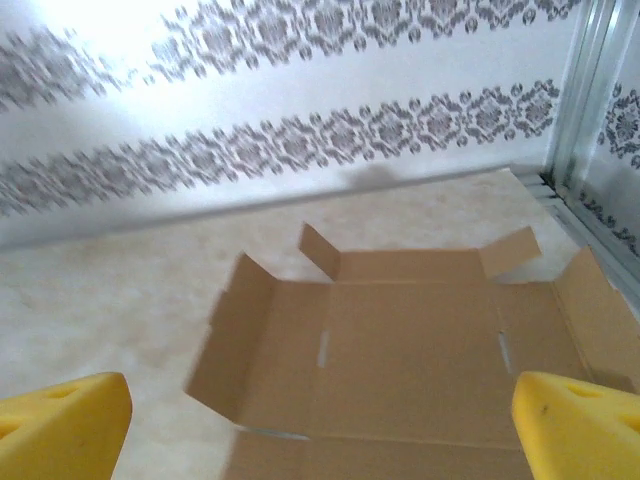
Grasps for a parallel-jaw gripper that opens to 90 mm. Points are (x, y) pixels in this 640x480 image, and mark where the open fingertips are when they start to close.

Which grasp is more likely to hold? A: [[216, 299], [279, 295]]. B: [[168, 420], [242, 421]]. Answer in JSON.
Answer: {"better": "A", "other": "slips"}

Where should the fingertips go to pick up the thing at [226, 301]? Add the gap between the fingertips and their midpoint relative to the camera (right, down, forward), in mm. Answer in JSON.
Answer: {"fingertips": [[199, 329], [270, 325]], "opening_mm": 64, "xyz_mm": [-73, 71, 336]}

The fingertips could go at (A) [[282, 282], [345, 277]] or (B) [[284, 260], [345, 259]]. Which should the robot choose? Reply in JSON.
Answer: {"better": "B", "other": "slips"}

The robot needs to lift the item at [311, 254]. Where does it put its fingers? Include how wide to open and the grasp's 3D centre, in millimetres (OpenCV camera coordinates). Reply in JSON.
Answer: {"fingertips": [[297, 279], [336, 235]], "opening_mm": 73, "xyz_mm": [-3, 12, 406]}

